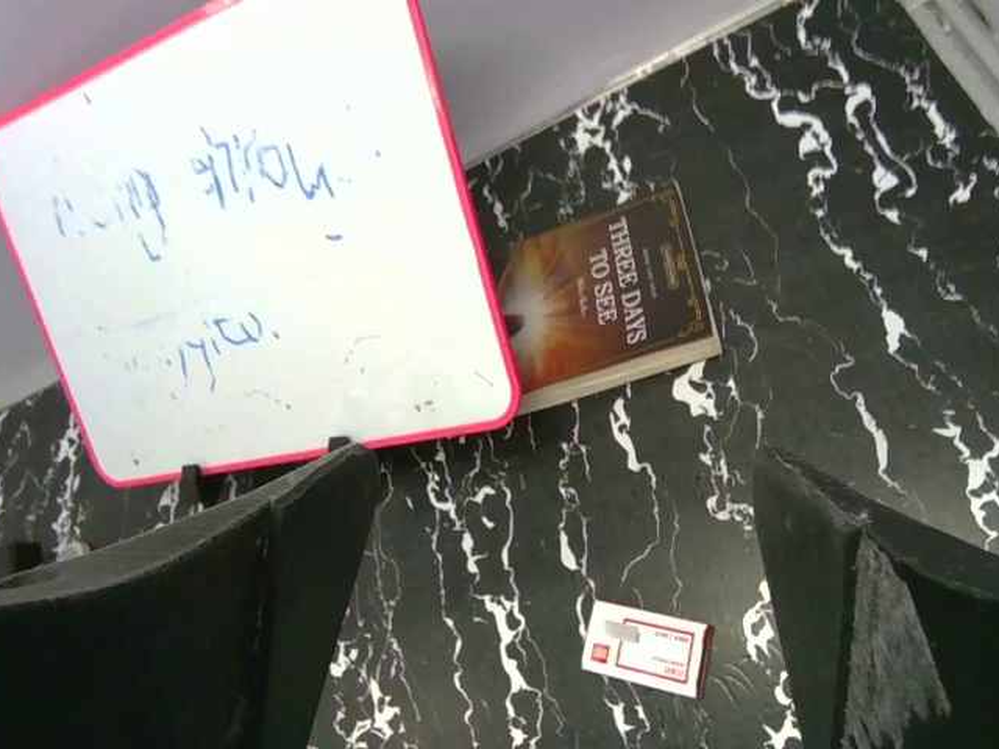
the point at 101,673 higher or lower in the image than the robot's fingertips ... lower
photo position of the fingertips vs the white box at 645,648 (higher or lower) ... higher
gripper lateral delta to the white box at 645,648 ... right by 3.7 cm
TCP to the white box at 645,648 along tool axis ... 4.5 cm
